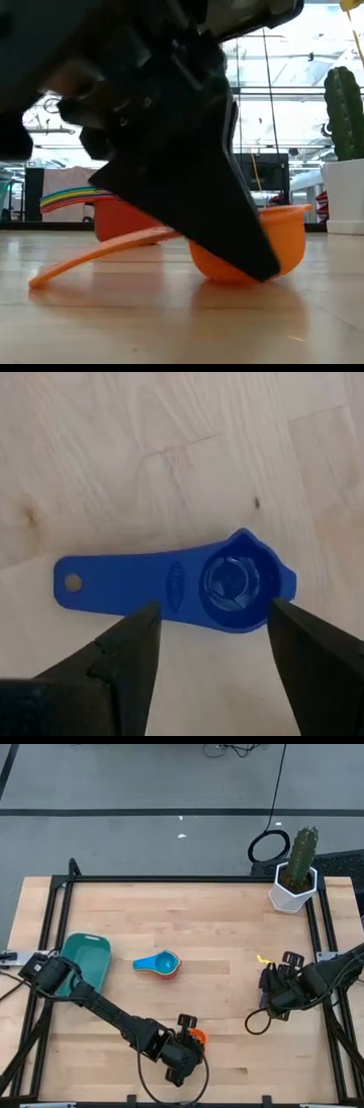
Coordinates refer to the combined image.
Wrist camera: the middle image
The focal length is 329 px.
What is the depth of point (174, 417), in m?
0.183
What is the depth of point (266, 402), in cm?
19.6
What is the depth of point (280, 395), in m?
0.197
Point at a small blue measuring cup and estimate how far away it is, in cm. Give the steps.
Location: (190, 582)
Edge pixels: (66, 608), (294, 572)
Apparent size = √((294 − 66)² + (608 − 572)²) = 231 px
Physical size ≈ 12.7 cm
Depth = focal length × physical size / apparent size = 329 × 12.7 / 231 = 18.1 cm
